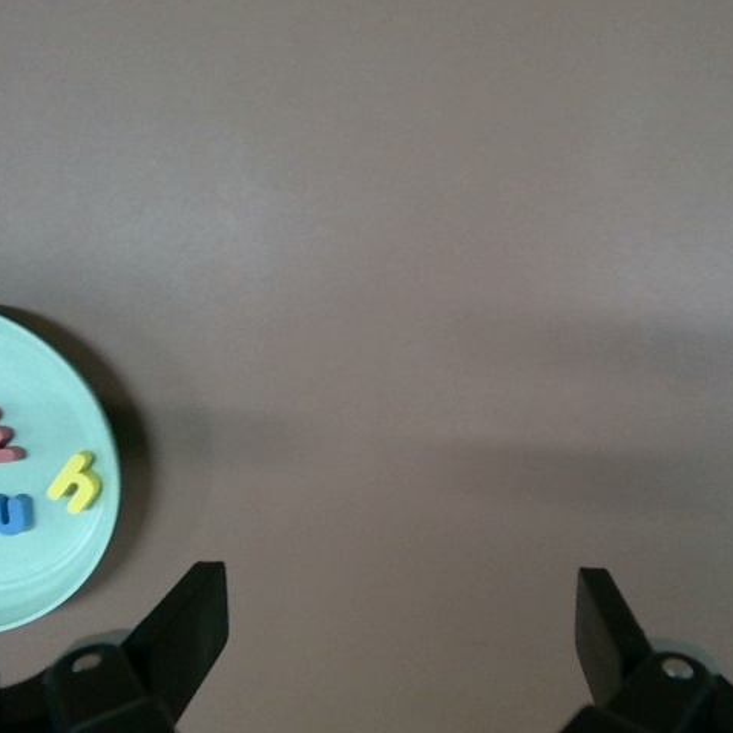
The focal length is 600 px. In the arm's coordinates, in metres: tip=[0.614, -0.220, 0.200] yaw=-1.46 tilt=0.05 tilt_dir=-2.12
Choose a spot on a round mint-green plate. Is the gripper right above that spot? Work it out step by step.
Round mint-green plate: at (8, 578)
Where the gripper would land: (411, 433)
Gap right in the image ≈ -0.252 m
Gap up in the image ≈ -0.083 m
Image right, in the arm's axes = (cos(yaw), sin(yaw)) = (cos(-1.46), sin(-1.46)) = (0.111, -0.994)
Image up, in the arm's axes = (-sin(yaw), cos(yaw)) = (0.994, 0.111)
Move = gap right × image right + gap up × image up = -0.252 × (0.111, -0.994) + (-0.083) × (0.994, 0.111) = (-0.110, 0.241) m
Target = tip + move = (0.614, -0.220) + (-0.110, 0.241) = (0.504, 0.021) m
Distance to move = √((-0.110)² + 0.241²) = 0.265 m
Lined up (within 0.02 m)? 0.265 ≥ 0.02, so no
